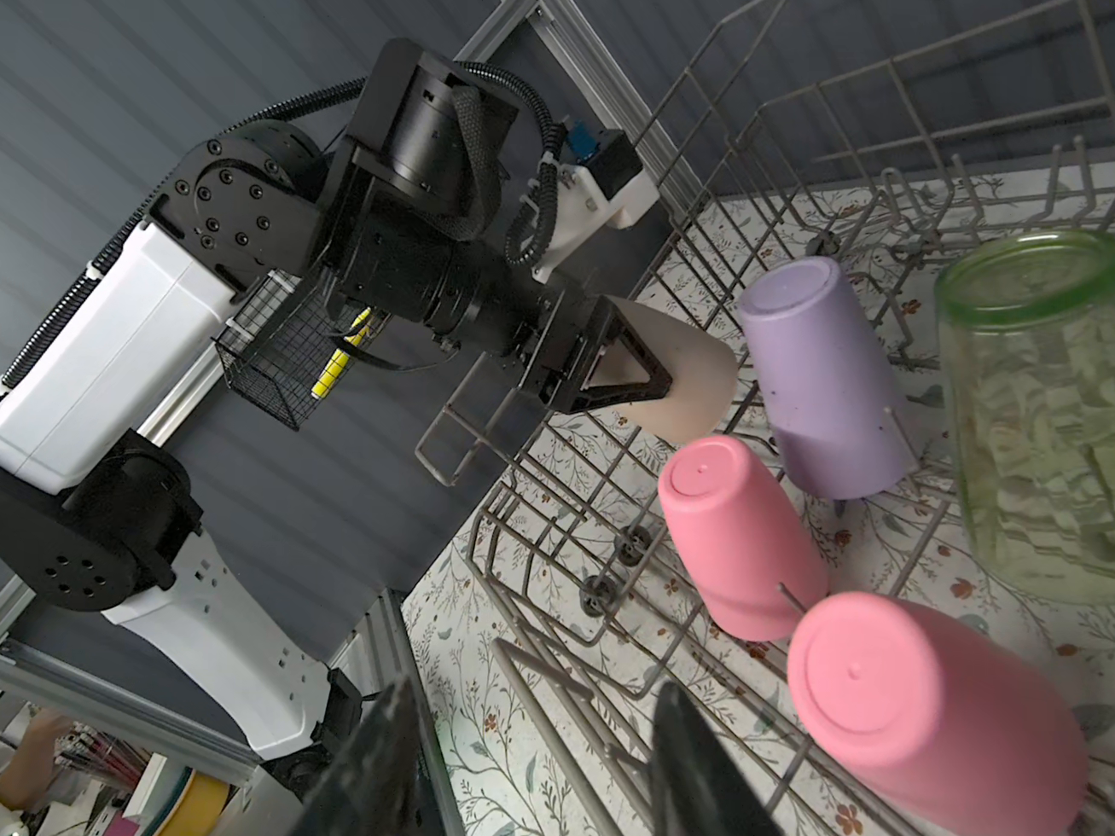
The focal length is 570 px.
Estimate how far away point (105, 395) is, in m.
0.314
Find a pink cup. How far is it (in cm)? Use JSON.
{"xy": [930, 711], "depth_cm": 19.3}
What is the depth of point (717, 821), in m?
0.067
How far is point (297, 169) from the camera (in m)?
0.283
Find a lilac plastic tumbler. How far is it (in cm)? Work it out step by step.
Pixel: (810, 338)
Edges: (786, 263), (865, 496)
Span in pixels = sqrt((865 - 786)^2 + (496 - 263)^2) = 246 px
Actual span: about 14.2 cm
Depth = focal length * actual span / span in pixels = 570 * 14.2 / 246 = 32.9 cm
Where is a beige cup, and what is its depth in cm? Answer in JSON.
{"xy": [702, 366], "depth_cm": 37.3}
